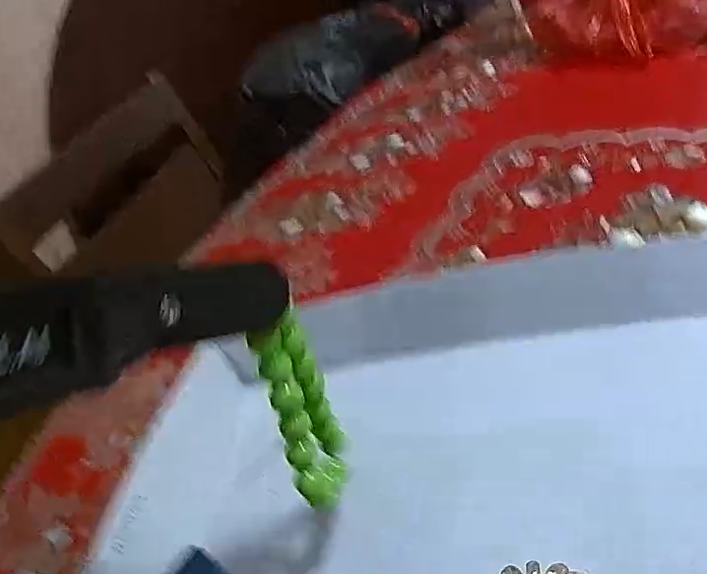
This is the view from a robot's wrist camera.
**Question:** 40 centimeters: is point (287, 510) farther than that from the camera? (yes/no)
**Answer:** no

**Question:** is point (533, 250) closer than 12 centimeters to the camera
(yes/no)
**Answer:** no

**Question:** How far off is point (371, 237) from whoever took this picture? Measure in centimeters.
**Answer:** approximately 39.5 centimeters

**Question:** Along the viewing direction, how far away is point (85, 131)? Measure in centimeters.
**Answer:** approximately 84.0 centimeters

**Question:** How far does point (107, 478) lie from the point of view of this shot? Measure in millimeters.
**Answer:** approximately 320 millimeters

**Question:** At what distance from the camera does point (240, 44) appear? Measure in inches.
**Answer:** approximately 45.2 inches

